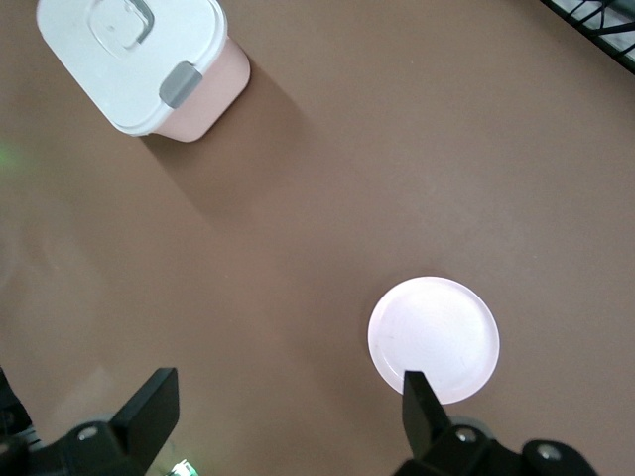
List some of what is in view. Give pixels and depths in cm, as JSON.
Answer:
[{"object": "box", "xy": [140, 59], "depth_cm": 57.9}]

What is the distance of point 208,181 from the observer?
703 millimetres

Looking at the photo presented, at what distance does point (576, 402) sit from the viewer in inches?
20.24

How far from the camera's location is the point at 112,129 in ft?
2.554

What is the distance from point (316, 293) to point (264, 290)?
93mm

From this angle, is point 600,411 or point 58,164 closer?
point 600,411

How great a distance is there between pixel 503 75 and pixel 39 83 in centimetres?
94.6

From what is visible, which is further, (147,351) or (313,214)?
(147,351)

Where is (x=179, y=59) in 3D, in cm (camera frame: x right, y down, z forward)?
(-20.6, -26.5, 55.9)

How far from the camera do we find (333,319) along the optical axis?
621mm

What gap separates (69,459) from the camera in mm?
97

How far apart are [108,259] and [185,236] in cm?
18.6

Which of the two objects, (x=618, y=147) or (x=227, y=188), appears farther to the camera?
(x=227, y=188)

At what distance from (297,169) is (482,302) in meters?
0.359

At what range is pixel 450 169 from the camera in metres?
0.578

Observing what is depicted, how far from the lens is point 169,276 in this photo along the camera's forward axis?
2.360 feet

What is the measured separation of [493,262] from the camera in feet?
1.817

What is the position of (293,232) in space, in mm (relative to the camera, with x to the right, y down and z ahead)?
(-45, -12, 649)
